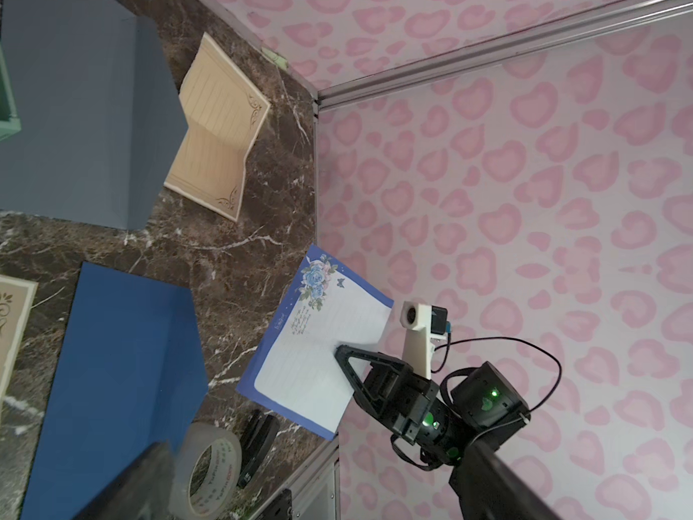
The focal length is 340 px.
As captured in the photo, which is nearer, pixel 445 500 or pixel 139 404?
pixel 139 404

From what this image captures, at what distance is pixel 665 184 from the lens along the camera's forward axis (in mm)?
570

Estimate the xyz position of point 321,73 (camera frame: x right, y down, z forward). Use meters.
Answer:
(-0.055, -0.355, 0.695)

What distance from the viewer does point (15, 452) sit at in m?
0.249

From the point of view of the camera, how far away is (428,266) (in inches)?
28.46

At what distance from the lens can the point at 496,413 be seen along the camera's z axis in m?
0.382

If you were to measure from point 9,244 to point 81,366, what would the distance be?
117 mm

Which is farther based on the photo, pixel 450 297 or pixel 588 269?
pixel 450 297

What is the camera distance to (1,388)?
24.3cm

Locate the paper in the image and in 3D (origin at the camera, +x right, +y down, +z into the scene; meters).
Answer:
(317, 366), at (-0.033, 0.108, 0.358)

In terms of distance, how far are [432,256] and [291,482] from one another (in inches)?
19.52

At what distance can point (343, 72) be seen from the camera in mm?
702

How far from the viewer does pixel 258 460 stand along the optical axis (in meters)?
0.475

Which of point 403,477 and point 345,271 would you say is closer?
point 345,271

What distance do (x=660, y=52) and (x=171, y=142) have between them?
28.37 inches

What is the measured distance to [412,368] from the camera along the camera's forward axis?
1.340 feet

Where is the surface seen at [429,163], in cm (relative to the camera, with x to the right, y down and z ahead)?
(16.6, -18.5, 71.4)

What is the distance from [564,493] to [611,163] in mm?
545
